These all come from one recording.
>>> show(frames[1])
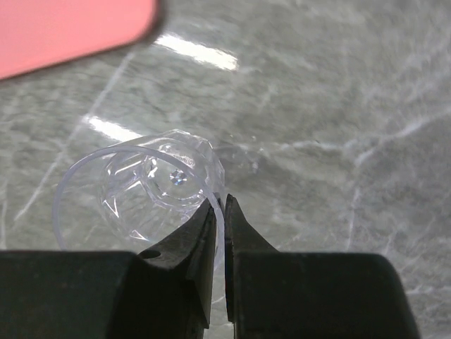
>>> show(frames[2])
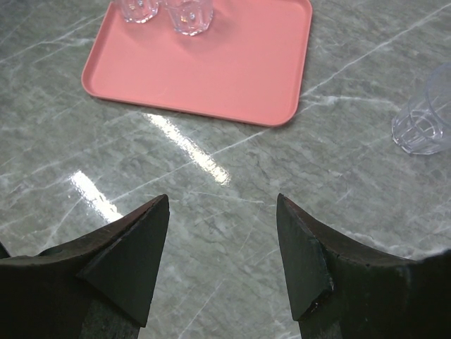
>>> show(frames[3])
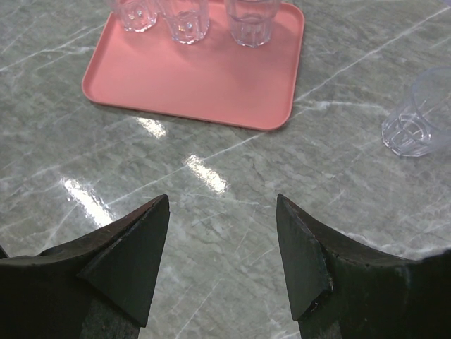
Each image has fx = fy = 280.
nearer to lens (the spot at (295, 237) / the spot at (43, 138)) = The spot at (295, 237).
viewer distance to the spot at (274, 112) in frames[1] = 0.239 metres.
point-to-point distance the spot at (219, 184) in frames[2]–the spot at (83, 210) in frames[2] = 0.178 metres.
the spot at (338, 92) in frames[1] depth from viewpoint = 0.224 metres.
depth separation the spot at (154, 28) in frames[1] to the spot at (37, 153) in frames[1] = 0.056 metres.
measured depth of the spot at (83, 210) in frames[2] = 0.355 metres.
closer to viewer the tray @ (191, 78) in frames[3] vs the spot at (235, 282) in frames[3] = The spot at (235, 282) in frames[3].
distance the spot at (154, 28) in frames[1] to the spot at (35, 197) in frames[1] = 0.233 metres.
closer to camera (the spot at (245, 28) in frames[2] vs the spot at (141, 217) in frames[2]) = The spot at (141, 217) in frames[2].
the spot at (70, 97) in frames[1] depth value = 0.278 metres.
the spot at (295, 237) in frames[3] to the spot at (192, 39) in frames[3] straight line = 0.404 metres.
